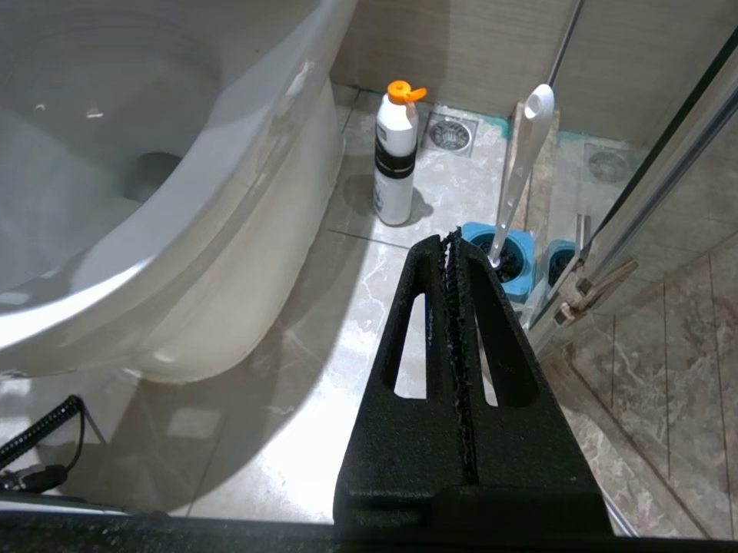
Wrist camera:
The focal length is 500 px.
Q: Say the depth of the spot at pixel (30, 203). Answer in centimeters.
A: ~55.3 cm
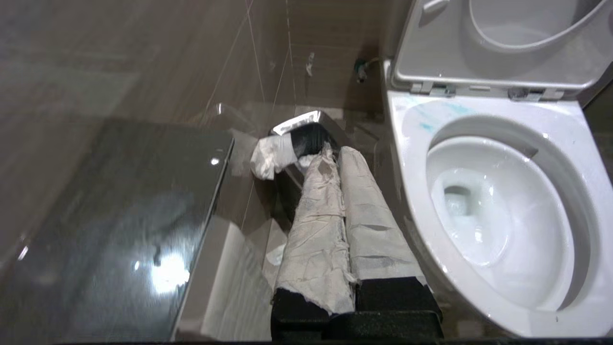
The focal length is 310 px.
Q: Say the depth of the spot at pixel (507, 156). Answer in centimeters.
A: ~67.9 cm
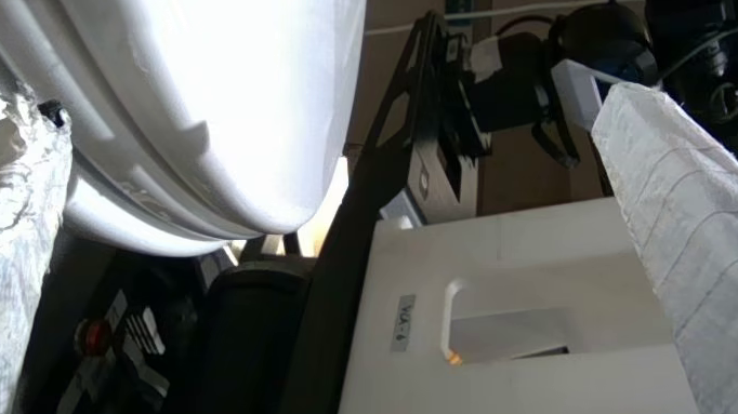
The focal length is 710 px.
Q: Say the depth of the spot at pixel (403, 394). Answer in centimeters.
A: ~37.8 cm
